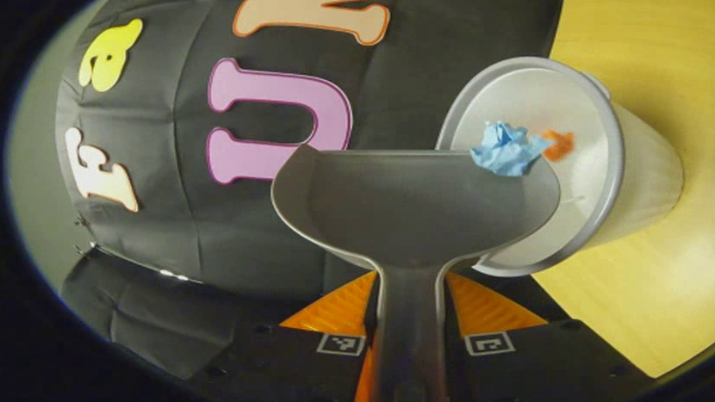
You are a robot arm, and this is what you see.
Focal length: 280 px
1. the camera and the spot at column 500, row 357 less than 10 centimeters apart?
yep
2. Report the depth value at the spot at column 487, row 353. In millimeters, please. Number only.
60
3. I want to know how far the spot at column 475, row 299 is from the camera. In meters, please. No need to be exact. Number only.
0.10
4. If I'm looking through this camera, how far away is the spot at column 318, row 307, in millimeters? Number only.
103
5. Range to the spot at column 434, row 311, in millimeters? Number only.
90
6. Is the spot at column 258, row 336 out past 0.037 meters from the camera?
yep
